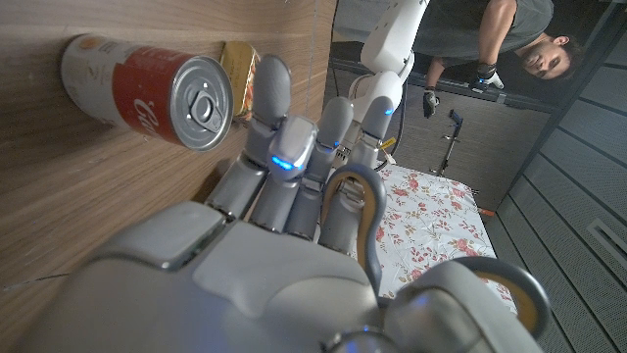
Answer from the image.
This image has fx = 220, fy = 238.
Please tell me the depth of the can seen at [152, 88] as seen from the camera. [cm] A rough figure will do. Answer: 15
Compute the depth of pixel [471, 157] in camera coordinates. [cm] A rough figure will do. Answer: 190
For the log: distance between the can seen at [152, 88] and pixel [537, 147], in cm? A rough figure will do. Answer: 245
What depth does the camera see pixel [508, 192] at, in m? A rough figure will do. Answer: 1.92
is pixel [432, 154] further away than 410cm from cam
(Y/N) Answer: N
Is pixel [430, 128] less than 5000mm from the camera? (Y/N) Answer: Y
